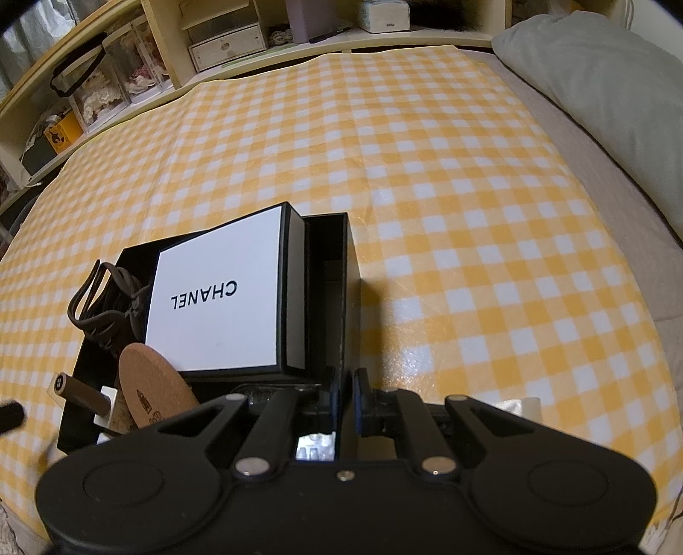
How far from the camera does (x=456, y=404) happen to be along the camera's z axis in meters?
0.083

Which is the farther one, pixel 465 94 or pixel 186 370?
pixel 465 94

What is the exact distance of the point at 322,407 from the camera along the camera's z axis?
0.295ft

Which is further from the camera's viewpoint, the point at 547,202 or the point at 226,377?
the point at 547,202

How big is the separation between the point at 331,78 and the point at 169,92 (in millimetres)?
373

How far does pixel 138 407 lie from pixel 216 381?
0.176 feet

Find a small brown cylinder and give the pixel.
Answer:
(71,386)

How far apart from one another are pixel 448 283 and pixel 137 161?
19.20 inches

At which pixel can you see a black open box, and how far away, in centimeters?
[333, 255], 18.6 centimeters

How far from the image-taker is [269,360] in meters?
0.136

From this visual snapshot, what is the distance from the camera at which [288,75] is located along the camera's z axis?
17.27 inches

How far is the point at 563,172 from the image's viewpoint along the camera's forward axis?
26.8 centimetres

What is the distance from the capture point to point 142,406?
5.48 inches

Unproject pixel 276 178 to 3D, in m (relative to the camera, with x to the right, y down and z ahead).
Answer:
(-0.076, -0.124, 0.313)

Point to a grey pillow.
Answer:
(598,81)

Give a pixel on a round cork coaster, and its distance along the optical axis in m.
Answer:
[149, 394], 0.135 m

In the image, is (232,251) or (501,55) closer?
(232,251)

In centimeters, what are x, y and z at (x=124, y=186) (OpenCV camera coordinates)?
(-33.2, -16.3, 36.4)

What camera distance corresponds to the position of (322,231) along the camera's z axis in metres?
0.172

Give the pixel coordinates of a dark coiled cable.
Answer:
[109,294]

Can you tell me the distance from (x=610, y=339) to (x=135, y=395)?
317 mm

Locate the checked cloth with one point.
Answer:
(427, 149)

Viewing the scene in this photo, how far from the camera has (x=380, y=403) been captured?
92mm
